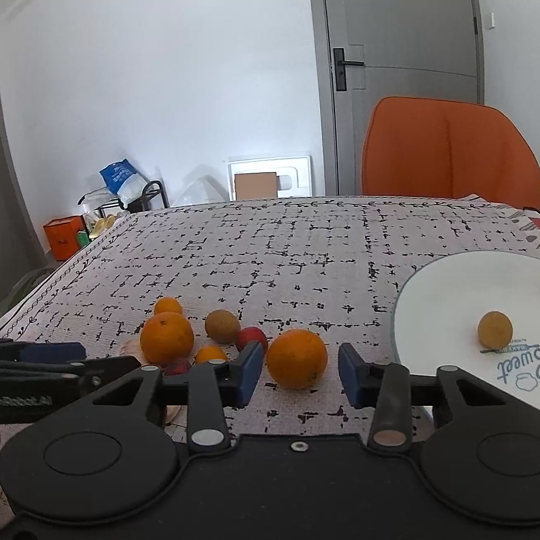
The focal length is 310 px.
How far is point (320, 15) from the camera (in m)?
1.148
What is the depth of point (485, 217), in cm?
36.5
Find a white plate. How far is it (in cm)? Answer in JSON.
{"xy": [441, 304], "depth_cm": 21.5}
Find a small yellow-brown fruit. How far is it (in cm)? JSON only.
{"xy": [222, 325], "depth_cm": 22.4}
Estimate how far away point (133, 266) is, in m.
0.346
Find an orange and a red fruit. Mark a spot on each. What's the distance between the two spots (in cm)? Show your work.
Orange: pixel (296, 359), depth ≈ 17.8 cm
Red fruit: pixel (252, 330), depth ≈ 21.3 cm
Difference in the image plane ≈ 3.3 cm
Depth difference = 21.3 − 17.8 = 3.5 cm
Straight-line distance = √(difference in the image plane² + depth difference²) = √(3.3² + 3.5²) = 4.8 cm
